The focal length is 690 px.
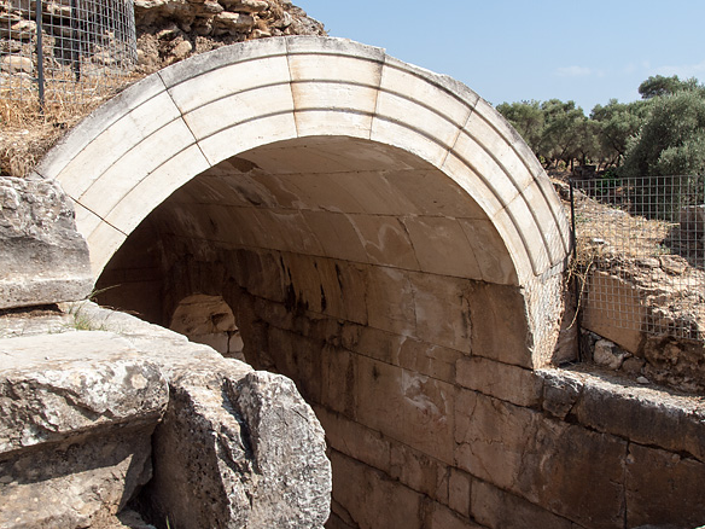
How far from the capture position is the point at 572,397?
5.12 metres

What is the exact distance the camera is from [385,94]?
4.62m

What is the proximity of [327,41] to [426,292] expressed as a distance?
94.5 inches

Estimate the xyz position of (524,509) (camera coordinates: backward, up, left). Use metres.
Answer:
(-5.40, -1.89, -1.33)

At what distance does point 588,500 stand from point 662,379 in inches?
40.4

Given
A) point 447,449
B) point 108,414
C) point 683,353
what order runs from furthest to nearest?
1. point 447,449
2. point 683,353
3. point 108,414

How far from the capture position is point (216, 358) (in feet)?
7.84

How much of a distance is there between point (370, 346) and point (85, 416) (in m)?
4.77

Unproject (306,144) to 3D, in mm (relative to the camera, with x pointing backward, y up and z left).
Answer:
(-4810, 842, 325)

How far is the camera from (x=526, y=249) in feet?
17.5

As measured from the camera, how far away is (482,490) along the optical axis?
5685 mm

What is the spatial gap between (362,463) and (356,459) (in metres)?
0.09

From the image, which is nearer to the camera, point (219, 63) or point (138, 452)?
point (138, 452)

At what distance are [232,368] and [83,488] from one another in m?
0.55

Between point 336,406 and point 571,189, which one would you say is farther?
point 336,406

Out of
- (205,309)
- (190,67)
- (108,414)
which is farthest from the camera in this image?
(205,309)

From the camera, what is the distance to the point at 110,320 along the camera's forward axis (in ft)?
9.27

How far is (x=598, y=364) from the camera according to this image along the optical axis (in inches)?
219

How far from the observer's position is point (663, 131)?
12.4 m

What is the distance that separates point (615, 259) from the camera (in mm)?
5527

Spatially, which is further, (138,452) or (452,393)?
(452,393)

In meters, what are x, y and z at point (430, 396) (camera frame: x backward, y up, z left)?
(-6.02, -1.14, -0.67)

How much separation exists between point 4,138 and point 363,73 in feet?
7.26
